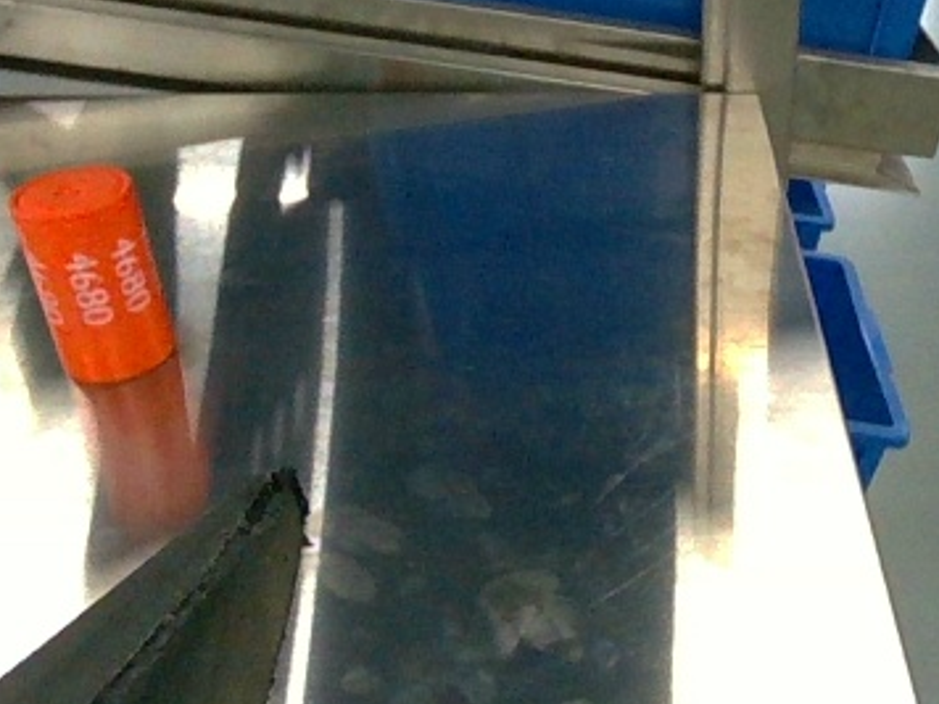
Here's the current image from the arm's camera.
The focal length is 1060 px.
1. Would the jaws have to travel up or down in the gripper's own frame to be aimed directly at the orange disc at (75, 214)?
down
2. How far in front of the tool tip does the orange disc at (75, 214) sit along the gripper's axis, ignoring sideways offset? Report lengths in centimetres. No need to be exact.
29
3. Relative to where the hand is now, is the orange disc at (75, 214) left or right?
left
